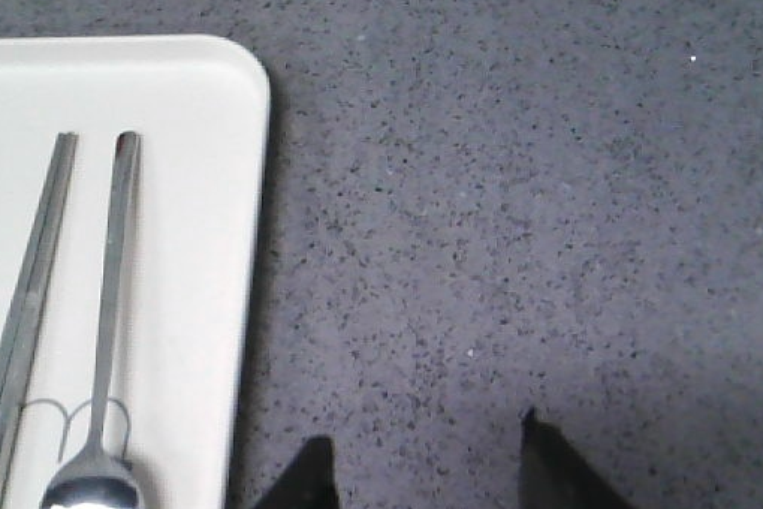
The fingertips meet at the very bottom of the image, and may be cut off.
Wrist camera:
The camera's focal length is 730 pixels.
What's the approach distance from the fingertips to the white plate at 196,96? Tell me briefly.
Approximately 22.8 cm.
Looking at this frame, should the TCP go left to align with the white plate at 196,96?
yes
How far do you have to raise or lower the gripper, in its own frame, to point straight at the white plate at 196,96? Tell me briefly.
Should be 3.4 cm up.
